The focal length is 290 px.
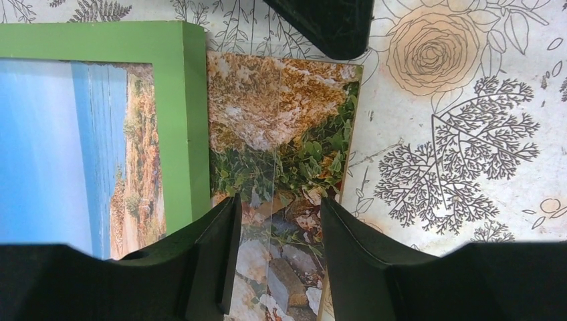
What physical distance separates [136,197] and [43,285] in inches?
7.93

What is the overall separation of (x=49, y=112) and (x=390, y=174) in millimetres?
255

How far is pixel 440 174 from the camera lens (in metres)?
0.145

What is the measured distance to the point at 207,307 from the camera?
8.5 centimetres

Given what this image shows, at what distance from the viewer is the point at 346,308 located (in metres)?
0.088

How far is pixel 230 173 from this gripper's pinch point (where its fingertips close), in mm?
46

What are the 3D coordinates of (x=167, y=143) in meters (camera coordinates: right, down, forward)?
(-0.066, -0.011, 0.161)

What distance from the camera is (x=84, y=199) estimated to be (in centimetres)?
23.5

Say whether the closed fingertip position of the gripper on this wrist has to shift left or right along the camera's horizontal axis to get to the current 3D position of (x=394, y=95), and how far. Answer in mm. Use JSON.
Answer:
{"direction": "right", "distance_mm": 57}

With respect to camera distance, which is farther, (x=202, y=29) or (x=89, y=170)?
(x=89, y=170)

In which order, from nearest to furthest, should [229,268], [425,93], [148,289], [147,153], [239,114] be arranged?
[148,289], [229,268], [425,93], [239,114], [147,153]

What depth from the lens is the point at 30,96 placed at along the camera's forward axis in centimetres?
22.5

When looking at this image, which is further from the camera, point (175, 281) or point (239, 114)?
point (239, 114)

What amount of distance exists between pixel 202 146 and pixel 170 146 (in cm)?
1.8

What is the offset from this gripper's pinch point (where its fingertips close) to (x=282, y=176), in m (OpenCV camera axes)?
(0.001, -0.011, 0.019)

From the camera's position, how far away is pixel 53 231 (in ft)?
0.852

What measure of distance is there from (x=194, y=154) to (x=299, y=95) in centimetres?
6.8

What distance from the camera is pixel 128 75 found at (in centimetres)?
18.8

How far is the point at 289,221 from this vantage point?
0.175 metres

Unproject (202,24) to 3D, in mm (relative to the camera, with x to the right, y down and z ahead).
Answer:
(-48, -82, 168)

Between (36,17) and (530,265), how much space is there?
11.78 inches

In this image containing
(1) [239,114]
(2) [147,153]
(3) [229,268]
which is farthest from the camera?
(2) [147,153]

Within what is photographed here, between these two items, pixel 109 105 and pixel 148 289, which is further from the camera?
pixel 109 105

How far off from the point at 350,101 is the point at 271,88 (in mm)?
44

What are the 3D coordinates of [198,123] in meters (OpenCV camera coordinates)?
(-0.049, -0.023, 0.164)

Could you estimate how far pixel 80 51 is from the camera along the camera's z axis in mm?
165

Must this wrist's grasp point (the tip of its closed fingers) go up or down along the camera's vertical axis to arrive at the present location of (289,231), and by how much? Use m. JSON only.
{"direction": "down", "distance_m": 0.023}
